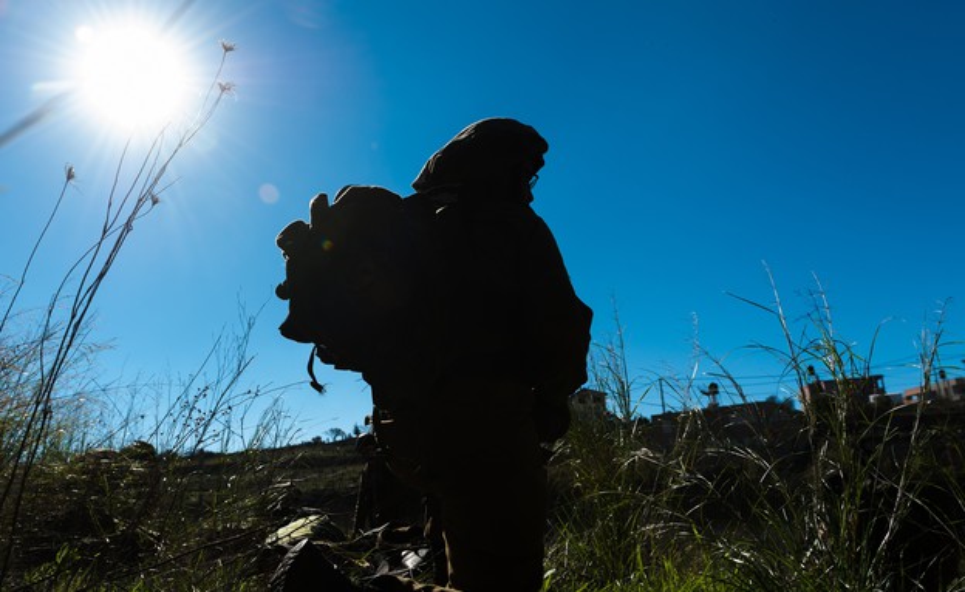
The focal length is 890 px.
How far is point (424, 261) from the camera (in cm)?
202.1
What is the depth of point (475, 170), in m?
2.161
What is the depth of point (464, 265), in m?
2.039
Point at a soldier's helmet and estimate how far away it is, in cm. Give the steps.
Location: (486, 156)
Edges: (413, 181), (548, 144)
Size in the image = sqrt((548 - 413)**2 + (181 - 144)**2) = 140 px
Physical size ~ 34.0 cm
Depth = focal length * physical size / size in the image = 890 * 34.0 / 140 = 216.1 cm
